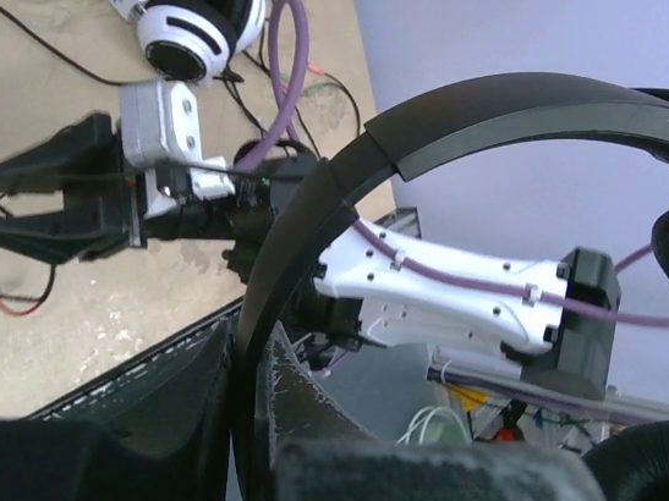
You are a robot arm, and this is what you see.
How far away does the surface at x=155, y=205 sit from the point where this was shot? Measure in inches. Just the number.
12.0
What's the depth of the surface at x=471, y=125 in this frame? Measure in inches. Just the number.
3.6
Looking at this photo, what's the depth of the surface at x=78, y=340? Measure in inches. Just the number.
20.6
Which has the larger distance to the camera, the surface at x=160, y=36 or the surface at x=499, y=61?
surface at x=499, y=61
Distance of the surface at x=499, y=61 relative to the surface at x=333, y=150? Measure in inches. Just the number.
10.4
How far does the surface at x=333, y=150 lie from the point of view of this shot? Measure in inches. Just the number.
31.4
